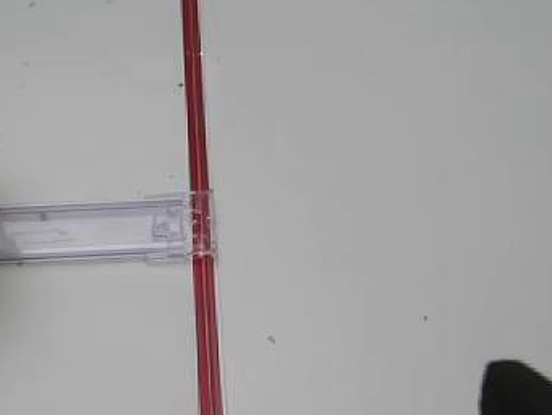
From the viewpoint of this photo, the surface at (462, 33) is 503 mm away.
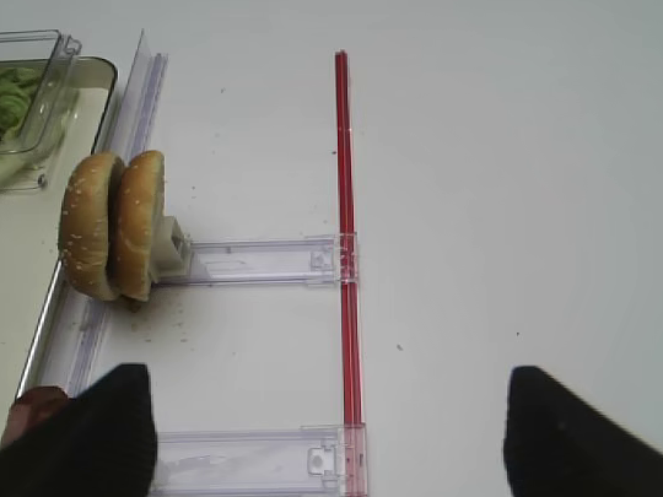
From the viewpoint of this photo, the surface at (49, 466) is 81 mm away.
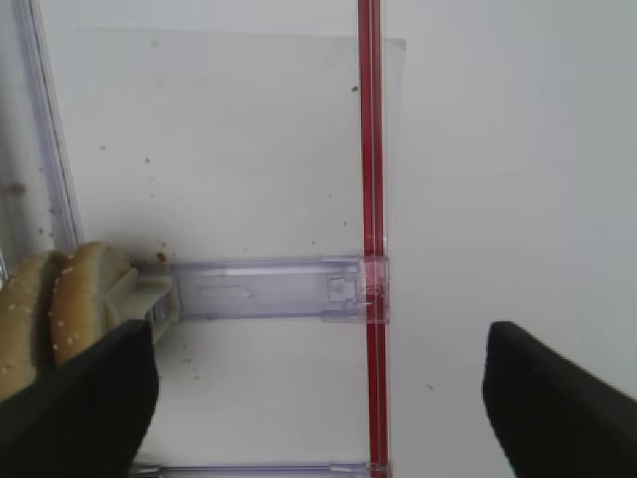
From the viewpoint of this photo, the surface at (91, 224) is 260 mm away.
